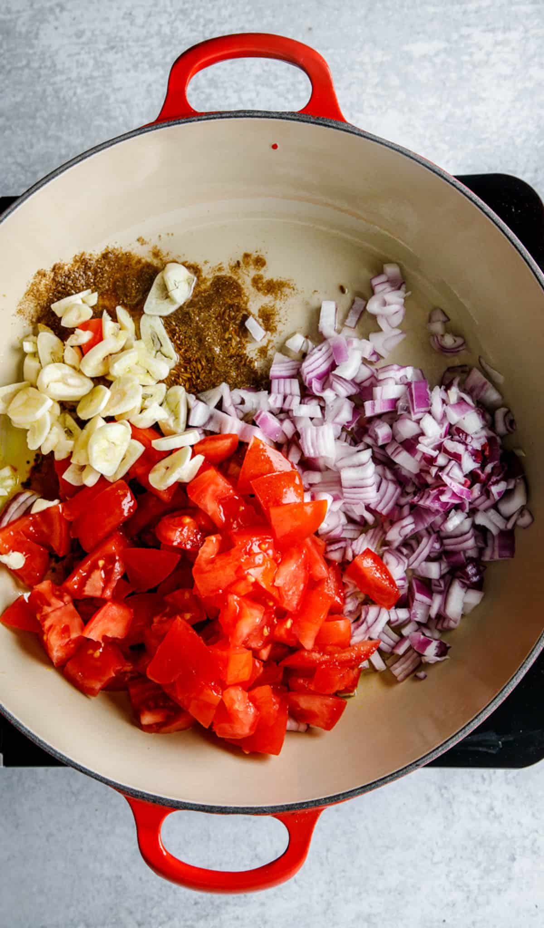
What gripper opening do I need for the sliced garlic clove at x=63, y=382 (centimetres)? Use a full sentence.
A gripper closing on the sliced garlic clove at x=63, y=382 needs an opening of about 1.9 cm.
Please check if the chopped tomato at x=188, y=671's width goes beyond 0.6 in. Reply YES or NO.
YES
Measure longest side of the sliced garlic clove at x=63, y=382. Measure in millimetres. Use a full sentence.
The longest side of the sliced garlic clove at x=63, y=382 is approximately 30 mm.
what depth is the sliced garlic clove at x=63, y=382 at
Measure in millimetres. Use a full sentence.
Seen from the camera, the sliced garlic clove at x=63, y=382 lies at a depth of 554 mm.
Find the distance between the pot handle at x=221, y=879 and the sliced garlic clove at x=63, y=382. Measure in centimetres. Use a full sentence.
The real-world distance between the pot handle at x=221, y=879 and the sliced garlic clove at x=63, y=382 is approximately 27.5 cm.
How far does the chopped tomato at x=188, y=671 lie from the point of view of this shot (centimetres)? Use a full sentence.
In camera coordinates, the chopped tomato at x=188, y=671 has a depth of 51.4 cm.
